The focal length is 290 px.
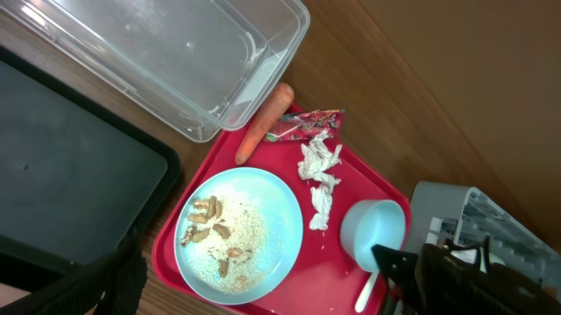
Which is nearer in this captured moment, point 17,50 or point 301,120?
point 17,50

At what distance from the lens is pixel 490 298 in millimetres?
62

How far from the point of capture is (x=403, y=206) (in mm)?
556

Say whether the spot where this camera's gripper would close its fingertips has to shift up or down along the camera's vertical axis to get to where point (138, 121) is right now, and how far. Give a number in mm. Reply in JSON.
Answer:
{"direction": "up", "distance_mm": 79}

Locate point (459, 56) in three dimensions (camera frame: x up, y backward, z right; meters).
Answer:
(0.187, -0.516, 0.328)

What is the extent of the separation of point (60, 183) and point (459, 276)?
366 mm

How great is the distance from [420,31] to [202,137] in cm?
43.3

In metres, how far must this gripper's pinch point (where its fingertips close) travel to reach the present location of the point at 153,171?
0.299

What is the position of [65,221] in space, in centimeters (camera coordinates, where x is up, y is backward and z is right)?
(-6.9, -30.5, -23.4)

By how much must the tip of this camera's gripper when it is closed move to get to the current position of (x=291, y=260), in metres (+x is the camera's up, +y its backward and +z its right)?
(-0.117, -0.325, 0.016)

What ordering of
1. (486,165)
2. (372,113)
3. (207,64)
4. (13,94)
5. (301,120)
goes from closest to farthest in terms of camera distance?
(13,94), (207,64), (301,120), (372,113), (486,165)

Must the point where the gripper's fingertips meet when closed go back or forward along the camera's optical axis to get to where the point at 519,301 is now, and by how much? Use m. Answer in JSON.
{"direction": "back", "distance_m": 0.036}

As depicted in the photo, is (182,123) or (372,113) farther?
(372,113)

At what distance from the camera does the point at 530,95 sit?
0.514 m

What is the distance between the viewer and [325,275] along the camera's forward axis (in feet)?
1.545

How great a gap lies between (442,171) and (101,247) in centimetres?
65.3

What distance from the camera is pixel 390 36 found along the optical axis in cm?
55.2

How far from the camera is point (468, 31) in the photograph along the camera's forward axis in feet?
1.535

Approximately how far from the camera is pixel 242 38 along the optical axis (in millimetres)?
412

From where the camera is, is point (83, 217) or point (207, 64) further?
point (207, 64)

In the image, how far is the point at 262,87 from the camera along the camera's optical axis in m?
0.323

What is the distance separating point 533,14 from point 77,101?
0.610 metres

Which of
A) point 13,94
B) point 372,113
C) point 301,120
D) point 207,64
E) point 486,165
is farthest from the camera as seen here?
point 486,165

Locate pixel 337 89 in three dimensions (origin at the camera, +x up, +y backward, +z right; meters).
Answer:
(0.121, -0.499, 0.098)

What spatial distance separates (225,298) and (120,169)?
0.213 meters

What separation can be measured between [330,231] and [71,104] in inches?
15.80

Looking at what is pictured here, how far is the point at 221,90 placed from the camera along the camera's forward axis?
39.7cm
